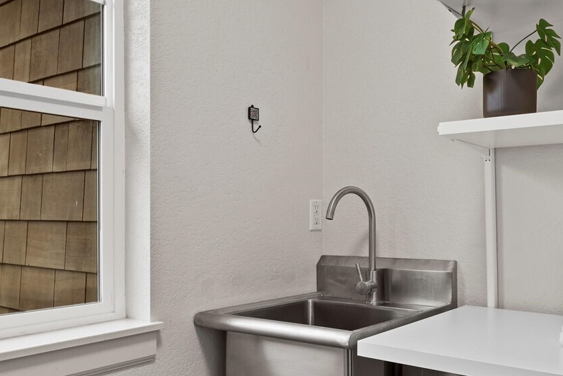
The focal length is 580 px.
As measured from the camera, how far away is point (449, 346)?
3.81ft

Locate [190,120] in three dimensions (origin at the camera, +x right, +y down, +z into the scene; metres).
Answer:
(-0.25, -0.19, 1.70)

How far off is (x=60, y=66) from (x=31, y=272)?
0.51 meters

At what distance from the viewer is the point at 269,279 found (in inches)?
75.7

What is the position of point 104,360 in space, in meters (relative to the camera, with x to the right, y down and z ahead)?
(-0.42, 0.42, 1.43)

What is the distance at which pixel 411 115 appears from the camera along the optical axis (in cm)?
189

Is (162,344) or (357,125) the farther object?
(357,125)

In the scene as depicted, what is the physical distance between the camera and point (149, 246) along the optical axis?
1.57 m

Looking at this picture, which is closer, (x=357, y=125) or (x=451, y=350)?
(x=451, y=350)

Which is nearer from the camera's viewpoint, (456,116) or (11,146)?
(11,146)

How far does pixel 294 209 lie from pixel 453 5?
84cm

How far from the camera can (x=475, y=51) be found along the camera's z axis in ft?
4.67

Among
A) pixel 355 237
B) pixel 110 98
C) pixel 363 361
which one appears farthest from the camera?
pixel 355 237

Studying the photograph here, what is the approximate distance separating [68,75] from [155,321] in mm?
664

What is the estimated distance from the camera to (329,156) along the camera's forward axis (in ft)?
6.98

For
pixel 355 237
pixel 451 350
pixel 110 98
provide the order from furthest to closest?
pixel 355 237
pixel 110 98
pixel 451 350

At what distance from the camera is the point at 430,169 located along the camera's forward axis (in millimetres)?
1835

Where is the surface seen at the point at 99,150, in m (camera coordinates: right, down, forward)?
(-0.47, -0.09, 1.59)

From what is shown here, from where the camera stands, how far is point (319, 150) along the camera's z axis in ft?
7.02

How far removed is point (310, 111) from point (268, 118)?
224 mm

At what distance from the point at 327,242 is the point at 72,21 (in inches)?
42.0

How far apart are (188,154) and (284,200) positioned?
1.41 ft

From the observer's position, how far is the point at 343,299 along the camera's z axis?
6.46 ft
